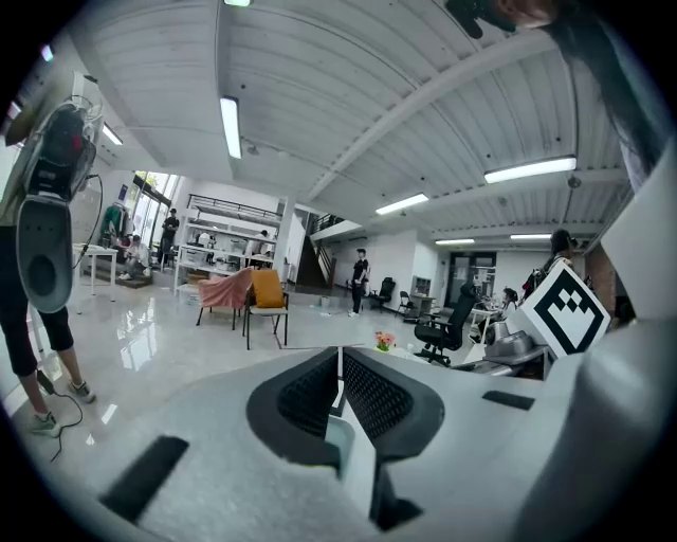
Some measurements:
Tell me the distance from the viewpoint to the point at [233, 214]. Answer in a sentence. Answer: The distance between the lens and the point at [233, 214] is 2.92 m.
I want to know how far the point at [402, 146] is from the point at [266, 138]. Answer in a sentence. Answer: The estimated distance from the point at [266, 138] to the point at [402, 146] is 2.08 m.
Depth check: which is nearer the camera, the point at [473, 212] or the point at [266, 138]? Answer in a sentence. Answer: Comparing the point at [473, 212] with the point at [266, 138], the nearer to the camera is the point at [266, 138].
